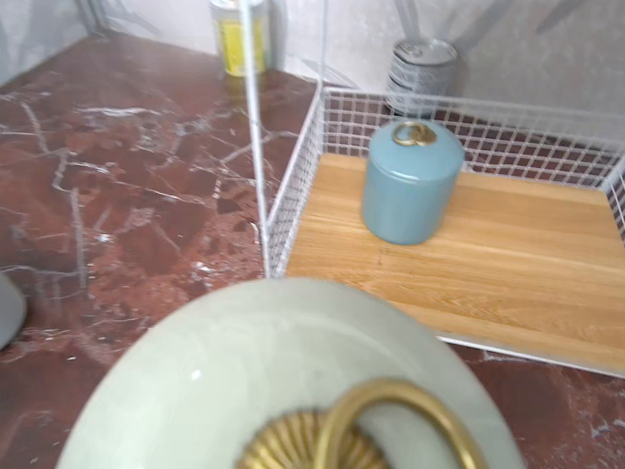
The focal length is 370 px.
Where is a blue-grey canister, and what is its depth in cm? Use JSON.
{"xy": [415, 151], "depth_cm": 28.3}
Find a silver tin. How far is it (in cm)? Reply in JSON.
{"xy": [426, 59], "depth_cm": 44.3}
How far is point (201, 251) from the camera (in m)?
0.364
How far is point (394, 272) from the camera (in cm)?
32.4
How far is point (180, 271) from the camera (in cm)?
35.1
